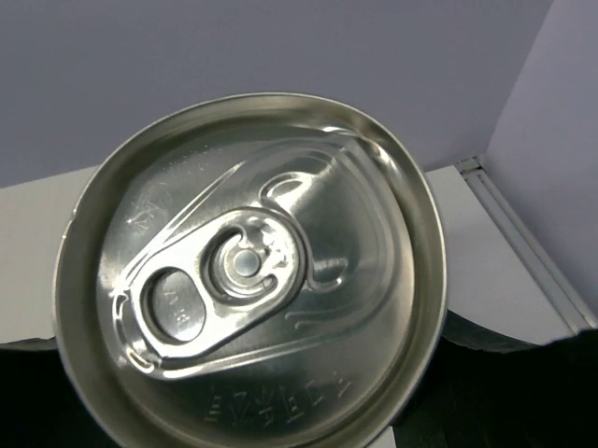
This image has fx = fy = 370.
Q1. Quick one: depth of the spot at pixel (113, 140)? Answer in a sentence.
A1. From where the picture was taken, the spot at pixel (113, 140) is about 495 mm away.

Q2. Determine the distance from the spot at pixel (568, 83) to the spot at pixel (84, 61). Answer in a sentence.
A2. From the spot at pixel (568, 83) to the spot at pixel (84, 61) it is 632 mm.

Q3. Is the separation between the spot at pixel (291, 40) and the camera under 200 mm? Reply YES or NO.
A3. NO

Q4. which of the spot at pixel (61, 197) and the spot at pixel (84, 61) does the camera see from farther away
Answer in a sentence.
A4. Comparing the spot at pixel (84, 61) and the spot at pixel (61, 197), the more distant object is the spot at pixel (61, 197).

